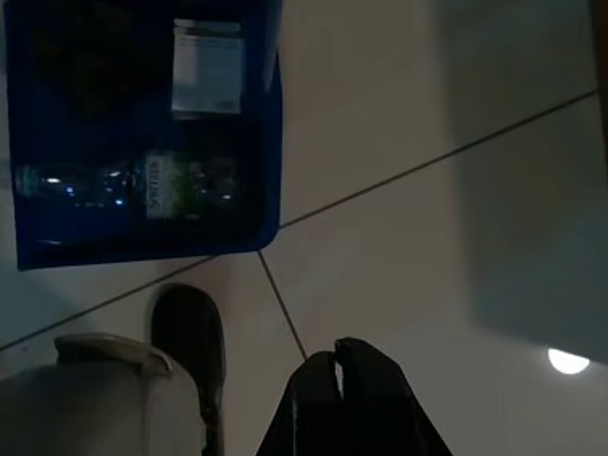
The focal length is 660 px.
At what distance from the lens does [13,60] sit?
62.4 centimetres

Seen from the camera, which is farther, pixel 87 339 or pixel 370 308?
pixel 370 308

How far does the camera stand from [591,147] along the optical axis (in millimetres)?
687

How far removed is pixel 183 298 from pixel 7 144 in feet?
0.757

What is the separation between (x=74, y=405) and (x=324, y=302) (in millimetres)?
438

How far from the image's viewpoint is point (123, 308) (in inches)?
25.40

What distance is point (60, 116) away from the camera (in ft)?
2.069

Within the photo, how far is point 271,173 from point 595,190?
1.190 feet

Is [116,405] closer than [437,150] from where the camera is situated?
Yes

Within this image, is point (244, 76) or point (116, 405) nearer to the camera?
point (116, 405)

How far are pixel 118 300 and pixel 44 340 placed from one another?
0.084m

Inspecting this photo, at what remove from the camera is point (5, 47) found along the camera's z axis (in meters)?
0.629

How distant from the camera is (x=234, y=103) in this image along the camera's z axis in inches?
24.48

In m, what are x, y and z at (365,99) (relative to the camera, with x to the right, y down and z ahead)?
(0.062, -0.131, 0.662)

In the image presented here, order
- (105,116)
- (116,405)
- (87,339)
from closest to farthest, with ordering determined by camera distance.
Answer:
1. (116,405)
2. (87,339)
3. (105,116)

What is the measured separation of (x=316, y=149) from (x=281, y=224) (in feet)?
0.277

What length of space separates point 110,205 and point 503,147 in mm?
400

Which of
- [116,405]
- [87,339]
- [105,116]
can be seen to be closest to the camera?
[116,405]

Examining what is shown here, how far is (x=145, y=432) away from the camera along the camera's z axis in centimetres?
28.1

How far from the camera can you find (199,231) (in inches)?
24.15

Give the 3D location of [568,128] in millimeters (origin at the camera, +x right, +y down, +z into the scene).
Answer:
(275, -104, 684)

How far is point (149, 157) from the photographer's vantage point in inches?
23.23

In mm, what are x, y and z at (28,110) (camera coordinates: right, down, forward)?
(-270, -116, 628)
